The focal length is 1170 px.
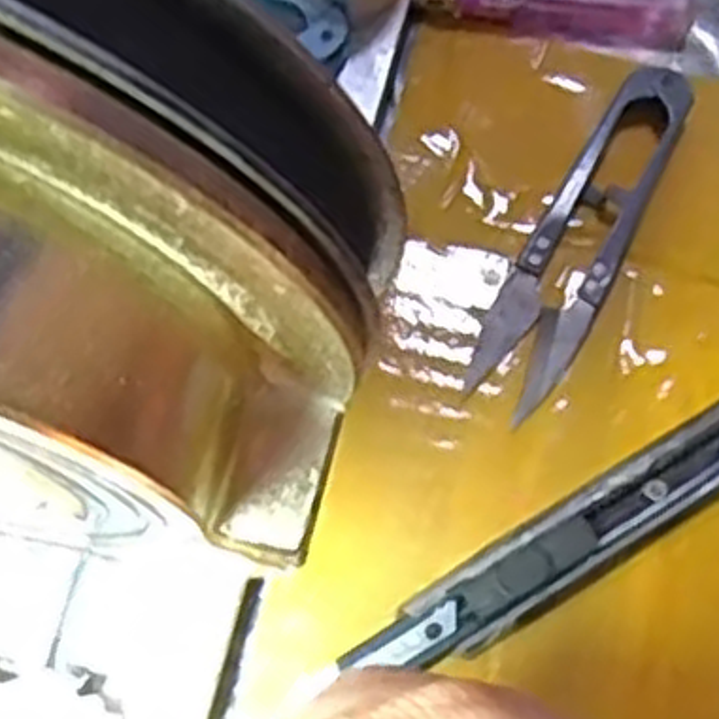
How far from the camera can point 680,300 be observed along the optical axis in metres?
0.29

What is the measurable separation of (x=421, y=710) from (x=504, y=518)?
13.3 cm

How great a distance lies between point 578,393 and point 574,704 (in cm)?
7.0

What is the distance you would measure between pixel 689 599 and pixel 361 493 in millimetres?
77

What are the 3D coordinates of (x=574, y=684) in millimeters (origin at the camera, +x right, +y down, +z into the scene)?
(46, 68, 253)

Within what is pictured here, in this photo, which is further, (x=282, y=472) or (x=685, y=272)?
(x=685, y=272)

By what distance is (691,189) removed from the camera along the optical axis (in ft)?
0.98

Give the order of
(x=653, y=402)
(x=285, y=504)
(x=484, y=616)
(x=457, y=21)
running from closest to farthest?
(x=285, y=504), (x=484, y=616), (x=653, y=402), (x=457, y=21)

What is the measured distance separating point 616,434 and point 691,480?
0.066ft

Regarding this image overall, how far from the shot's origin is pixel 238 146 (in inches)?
3.84

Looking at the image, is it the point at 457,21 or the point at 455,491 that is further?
the point at 457,21

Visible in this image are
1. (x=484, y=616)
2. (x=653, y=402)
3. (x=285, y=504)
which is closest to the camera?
(x=285, y=504)

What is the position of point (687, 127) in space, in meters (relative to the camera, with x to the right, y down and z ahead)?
(0.088, -0.062, 0.306)

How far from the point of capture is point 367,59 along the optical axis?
292 millimetres

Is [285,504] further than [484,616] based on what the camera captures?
No

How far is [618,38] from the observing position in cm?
31.9

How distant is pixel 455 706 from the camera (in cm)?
13.9

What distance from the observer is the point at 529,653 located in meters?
0.26

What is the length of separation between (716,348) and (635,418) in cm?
2.9

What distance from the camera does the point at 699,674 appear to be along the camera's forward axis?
0.847 feet

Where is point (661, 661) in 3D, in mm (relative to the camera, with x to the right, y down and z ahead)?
(66, 65, 257)

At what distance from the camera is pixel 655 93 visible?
0.998 ft

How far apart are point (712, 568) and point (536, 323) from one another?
69mm
